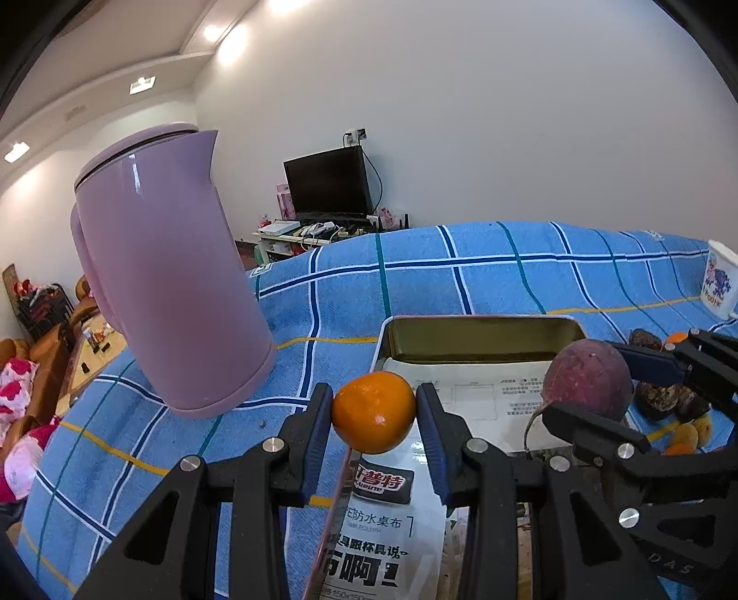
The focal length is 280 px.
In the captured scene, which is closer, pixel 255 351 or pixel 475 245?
pixel 255 351

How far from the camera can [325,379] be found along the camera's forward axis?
227 mm

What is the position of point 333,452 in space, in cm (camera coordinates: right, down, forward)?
(-2.5, 8.6, 16.6)

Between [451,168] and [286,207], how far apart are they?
1.468 m

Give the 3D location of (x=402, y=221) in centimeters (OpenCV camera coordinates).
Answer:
(16.6, -53.1, 149.2)

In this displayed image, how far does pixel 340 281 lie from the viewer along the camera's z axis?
0.972 feet

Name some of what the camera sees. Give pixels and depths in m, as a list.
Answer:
- tin tray (480, 325): 0.196 m

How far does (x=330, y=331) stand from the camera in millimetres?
280

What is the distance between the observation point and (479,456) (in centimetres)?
7.2

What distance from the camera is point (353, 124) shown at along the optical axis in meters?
1.497

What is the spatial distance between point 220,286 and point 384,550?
0.669 feet

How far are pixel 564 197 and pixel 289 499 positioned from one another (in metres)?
1.419

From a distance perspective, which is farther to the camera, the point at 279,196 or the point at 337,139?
the point at 279,196

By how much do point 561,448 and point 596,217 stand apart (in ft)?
4.244

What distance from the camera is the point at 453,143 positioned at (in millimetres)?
1204

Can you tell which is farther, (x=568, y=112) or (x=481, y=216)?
(x=481, y=216)

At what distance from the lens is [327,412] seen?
10.5cm

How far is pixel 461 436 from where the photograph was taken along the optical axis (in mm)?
83
